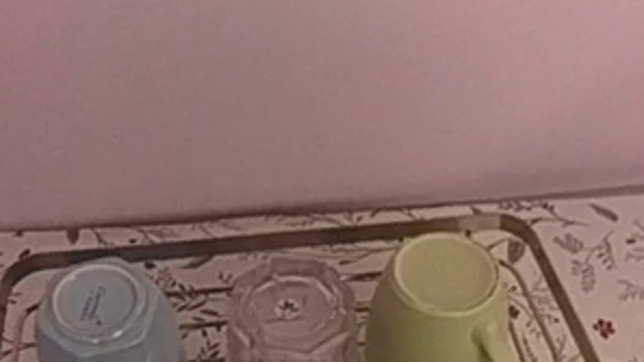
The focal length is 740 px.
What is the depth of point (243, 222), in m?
0.573
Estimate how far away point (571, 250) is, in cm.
57.4
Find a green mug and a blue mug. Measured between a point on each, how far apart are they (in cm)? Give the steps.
Green mug: at (441, 354), depth ~ 36.3 cm
Blue mug: at (109, 343), depth ~ 31.7 cm
Gap in the image plane ~ 15.5 cm
Depth gap = 36.3 - 31.7 = 4.6 cm
Distance = sqrt(gap in the image plane**2 + depth gap**2) = sqrt(15.5**2 + 4.6**2) = 16.2 cm
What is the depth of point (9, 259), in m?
0.521
